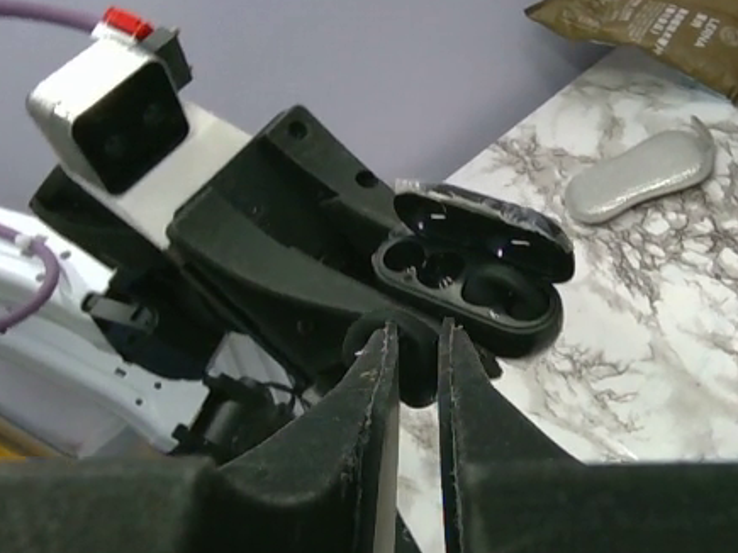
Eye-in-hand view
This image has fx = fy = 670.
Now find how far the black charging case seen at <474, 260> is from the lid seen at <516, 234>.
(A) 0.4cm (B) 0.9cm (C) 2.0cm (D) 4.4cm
C
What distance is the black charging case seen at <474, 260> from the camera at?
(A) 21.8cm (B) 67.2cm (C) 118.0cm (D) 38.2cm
A
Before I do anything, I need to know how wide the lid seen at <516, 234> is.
1.7cm
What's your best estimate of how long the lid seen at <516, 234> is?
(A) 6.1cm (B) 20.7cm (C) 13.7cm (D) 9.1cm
A
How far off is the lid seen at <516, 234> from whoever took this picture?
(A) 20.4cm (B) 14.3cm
A
